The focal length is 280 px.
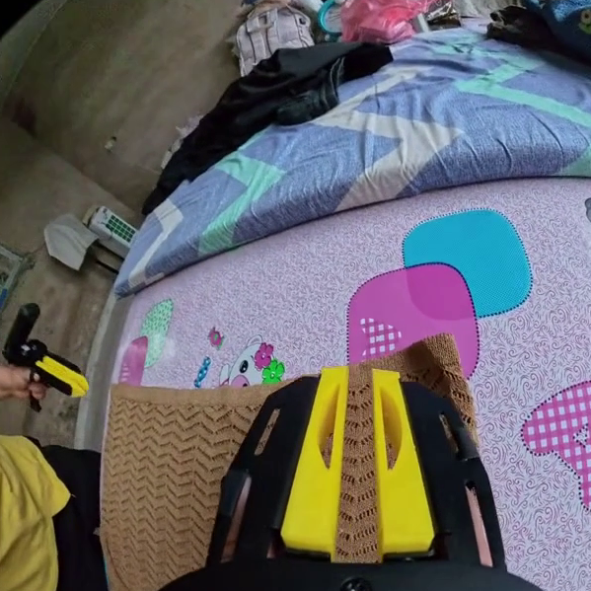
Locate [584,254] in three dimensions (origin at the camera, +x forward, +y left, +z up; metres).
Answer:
(0.186, -0.284, 0.069)

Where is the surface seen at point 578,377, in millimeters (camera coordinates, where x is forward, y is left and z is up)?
(142, -231, -50)

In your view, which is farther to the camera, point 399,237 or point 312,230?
point 312,230

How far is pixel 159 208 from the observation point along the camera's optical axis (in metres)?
0.76

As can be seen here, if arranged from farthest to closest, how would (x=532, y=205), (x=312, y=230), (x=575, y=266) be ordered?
1. (x=312, y=230)
2. (x=532, y=205)
3. (x=575, y=266)

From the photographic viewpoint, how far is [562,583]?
5.7cm

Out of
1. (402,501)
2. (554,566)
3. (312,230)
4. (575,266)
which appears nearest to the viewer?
(402,501)

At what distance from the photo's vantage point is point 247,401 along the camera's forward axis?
0.32 m

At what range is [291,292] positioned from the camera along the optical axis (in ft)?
1.22

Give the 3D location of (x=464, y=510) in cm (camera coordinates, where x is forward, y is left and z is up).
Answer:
(4.4, -4.0, -5.0)

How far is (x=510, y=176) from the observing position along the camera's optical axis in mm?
272

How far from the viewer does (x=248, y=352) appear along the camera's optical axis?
36.3 cm

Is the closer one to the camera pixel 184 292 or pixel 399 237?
pixel 399 237

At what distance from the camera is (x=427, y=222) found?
0.31m

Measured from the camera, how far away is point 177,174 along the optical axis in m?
0.77

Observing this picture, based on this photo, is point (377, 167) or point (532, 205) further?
point (377, 167)

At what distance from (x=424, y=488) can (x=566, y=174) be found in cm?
40.8

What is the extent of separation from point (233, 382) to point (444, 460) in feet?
1.07

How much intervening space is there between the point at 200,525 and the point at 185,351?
0.27 metres

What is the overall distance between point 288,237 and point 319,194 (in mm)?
87

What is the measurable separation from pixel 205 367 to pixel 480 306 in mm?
366

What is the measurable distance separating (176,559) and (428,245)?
527 millimetres

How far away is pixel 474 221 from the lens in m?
0.28
